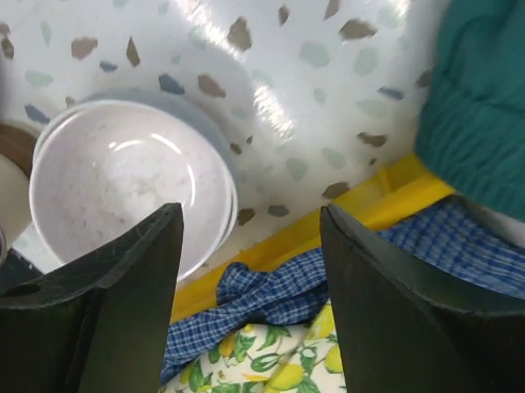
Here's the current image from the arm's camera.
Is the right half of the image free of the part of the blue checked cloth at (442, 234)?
no
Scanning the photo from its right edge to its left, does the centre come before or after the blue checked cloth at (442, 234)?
after
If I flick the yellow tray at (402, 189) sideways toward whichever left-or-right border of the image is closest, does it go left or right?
right
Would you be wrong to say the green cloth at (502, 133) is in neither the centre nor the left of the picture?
no
